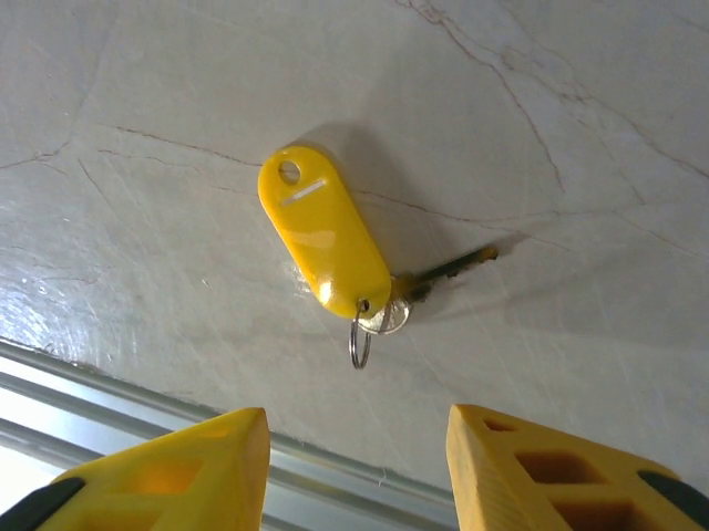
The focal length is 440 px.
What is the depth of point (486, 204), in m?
0.101
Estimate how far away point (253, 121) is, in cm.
10.6
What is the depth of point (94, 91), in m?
0.113
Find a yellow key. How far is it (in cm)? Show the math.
Position in the image: (308, 205)
Edge pixels: (280, 151), (366, 316)
Size in pixels = √((366 - 280)² + (316 - 151)²) = 186 px
Actual size ≈ 4.8 cm
Distance = focal length × actual size / size in pixels = 440 × 4.8 / 186 = 11.4 cm
